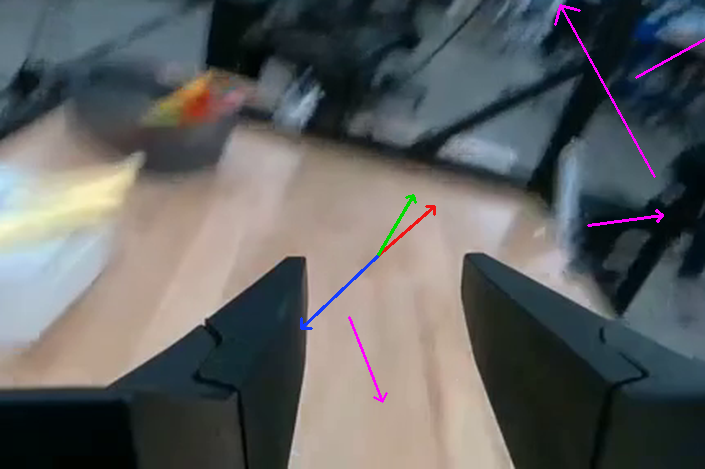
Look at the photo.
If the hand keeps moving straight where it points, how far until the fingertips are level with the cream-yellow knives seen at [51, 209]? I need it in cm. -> 27.2 centimeters.
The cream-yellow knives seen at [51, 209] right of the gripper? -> No.
